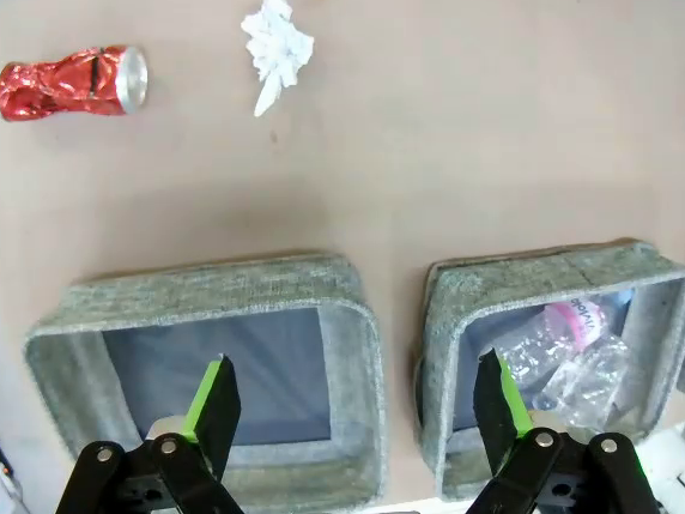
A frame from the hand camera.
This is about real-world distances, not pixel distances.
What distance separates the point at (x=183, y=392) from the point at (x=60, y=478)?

Just about 240 millimetres.

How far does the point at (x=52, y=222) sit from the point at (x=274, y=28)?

Close to 253 millimetres.

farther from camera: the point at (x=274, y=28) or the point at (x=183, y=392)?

I think the point at (x=183, y=392).

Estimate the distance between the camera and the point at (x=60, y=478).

It's about 408 millimetres away.

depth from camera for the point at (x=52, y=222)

That's 323 millimetres.

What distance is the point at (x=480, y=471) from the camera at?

About 381 millimetres from the camera.

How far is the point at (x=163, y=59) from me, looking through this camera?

About 302 millimetres from the camera.

